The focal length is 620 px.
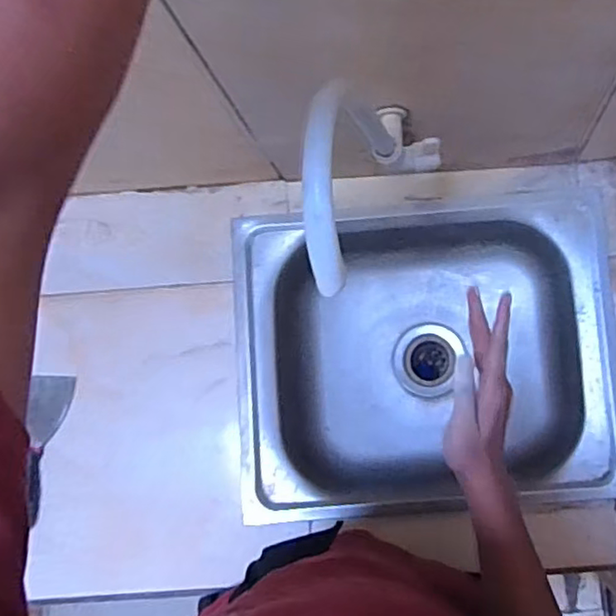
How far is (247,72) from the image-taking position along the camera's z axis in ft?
2.191

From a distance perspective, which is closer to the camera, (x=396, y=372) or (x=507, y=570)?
(x=507, y=570)

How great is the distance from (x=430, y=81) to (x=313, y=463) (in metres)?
0.560

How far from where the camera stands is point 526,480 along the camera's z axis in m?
0.850

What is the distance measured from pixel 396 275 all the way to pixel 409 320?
7.3 centimetres

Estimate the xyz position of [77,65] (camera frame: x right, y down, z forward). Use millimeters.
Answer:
(-86, -95, 273)

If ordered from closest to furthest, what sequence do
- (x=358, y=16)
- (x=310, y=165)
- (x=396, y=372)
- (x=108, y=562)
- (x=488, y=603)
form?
1. (x=310, y=165)
2. (x=488, y=603)
3. (x=358, y=16)
4. (x=108, y=562)
5. (x=396, y=372)

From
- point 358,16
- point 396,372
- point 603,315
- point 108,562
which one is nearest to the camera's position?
point 358,16

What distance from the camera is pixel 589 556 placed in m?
0.737

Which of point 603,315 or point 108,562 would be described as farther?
point 108,562

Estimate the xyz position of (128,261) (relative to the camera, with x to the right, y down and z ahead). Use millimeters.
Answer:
(-230, -61, 917)

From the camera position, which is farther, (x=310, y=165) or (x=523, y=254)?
(x=523, y=254)

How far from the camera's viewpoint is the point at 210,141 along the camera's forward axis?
87.3 centimetres

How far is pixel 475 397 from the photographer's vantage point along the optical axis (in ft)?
1.741

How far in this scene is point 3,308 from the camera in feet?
0.918

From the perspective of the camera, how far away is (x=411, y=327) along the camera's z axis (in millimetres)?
942

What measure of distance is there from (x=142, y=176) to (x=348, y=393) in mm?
414

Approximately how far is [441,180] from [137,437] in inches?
21.04

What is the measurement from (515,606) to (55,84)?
498mm

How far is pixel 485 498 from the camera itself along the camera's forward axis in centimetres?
53.0

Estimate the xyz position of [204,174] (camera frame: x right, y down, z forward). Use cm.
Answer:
(-12.6, -18.0, 89.6)

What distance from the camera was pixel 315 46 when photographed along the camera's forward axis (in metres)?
0.655

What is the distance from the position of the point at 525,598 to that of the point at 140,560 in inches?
20.63
